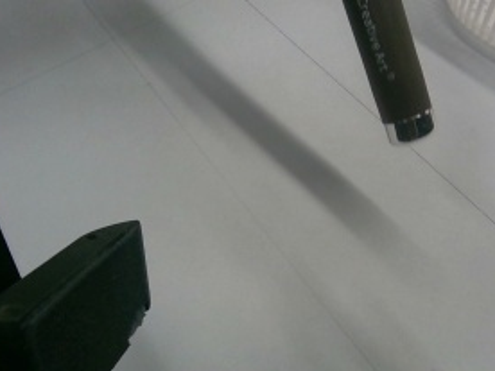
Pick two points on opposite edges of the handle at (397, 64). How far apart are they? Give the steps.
Actual span ~ 1.7 cm
Edges: (368, 74), (416, 58)
Span in the image = sqrt((416 - 368)**2 + (74 - 58)**2) = 51 px
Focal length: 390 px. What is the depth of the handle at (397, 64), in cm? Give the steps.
Depth = focal length * actual span / span in the image = 390 * 1.7 / 51 = 13.0 cm
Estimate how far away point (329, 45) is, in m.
0.254
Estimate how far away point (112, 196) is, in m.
0.208
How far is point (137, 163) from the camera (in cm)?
21.7
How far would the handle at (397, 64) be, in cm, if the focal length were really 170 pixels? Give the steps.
Depth = focal length * actual span / span in the image = 170 * 1.7 / 51 = 5.7 cm
